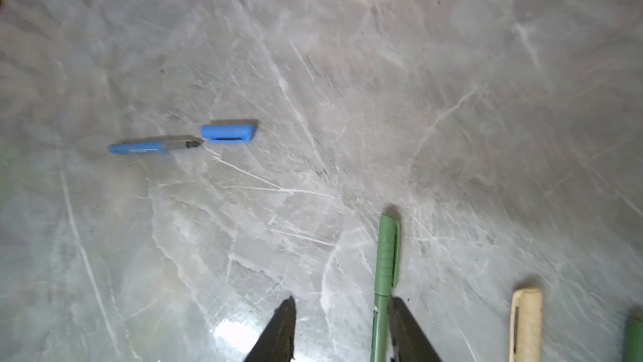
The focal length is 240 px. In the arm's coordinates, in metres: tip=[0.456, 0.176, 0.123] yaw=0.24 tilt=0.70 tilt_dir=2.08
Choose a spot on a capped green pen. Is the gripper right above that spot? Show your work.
Capped green pen: pixel (386, 251)
Where the gripper would land: (368, 268)
Offset right in the picture ≈ 0.016 m
Offset up in the picture ≈ 0.015 m
Picture right, in the arm's axes = (cos(yaw), sin(yaw)) = (cos(0.24), sin(0.24)) = (0.971, 0.238)
Picture up, in the arm's axes = (-sin(yaw), cos(yaw)) = (-0.238, 0.971)
Move = offset right × picture right + offset up × picture up = 0.016 × (0.971, 0.238) + 0.015 × (-0.238, 0.971) = (0.012, 0.018) m
New position = tip + move = (0.456, 0.176) + (0.012, 0.018) = (0.468, 0.194) m
Length of the move = √(0.012² + 0.018²) = 0.022 m
Lined up (within 0.02 m)? 0.022 ≥ 0.02, so no
